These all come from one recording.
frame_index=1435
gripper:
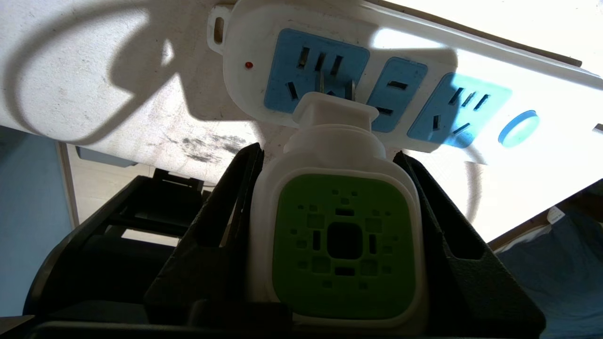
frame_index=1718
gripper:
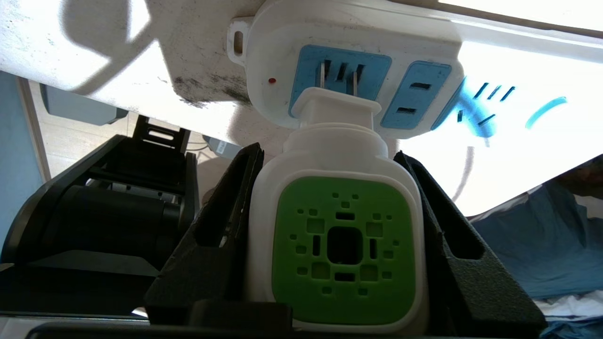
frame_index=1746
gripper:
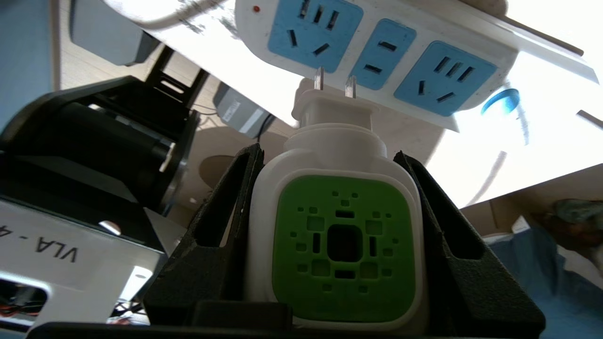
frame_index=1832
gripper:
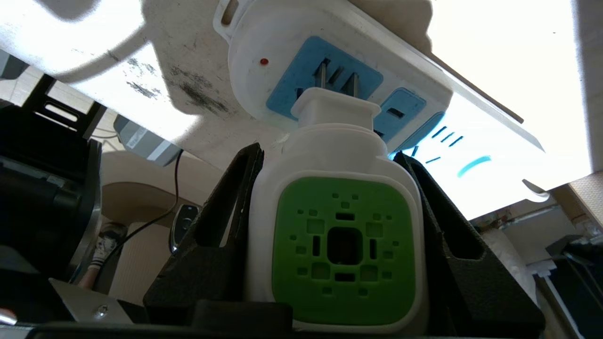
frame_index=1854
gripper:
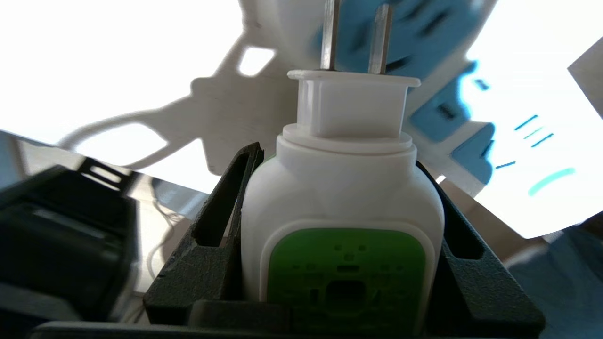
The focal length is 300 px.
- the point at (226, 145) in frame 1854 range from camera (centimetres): 16.6
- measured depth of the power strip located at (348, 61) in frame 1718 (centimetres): 11.3
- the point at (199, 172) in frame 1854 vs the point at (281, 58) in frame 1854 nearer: point at (281, 58) in frame 1854
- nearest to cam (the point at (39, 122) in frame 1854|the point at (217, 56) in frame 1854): point at (217, 56) in frame 1854
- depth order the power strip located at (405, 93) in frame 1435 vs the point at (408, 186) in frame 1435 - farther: power strip located at (405, 93) in frame 1435
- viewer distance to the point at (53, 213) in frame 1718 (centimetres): 31.5
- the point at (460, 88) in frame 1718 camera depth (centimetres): 12.5
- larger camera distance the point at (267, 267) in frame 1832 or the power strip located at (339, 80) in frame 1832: power strip located at (339, 80) in frame 1832
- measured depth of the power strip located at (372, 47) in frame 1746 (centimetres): 13.7
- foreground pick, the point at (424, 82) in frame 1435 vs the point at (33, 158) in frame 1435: point at (424, 82) in frame 1435
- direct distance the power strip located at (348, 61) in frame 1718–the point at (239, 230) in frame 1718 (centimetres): 7.3
